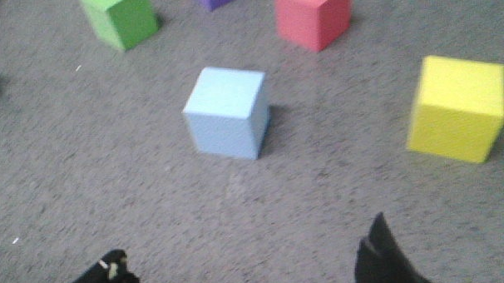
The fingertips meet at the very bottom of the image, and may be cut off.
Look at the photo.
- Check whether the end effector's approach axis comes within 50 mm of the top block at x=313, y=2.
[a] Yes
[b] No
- [b] No
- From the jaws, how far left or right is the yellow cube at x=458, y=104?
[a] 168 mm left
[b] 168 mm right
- [b] 168 mm right
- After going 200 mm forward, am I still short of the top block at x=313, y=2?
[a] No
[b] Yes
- [b] Yes
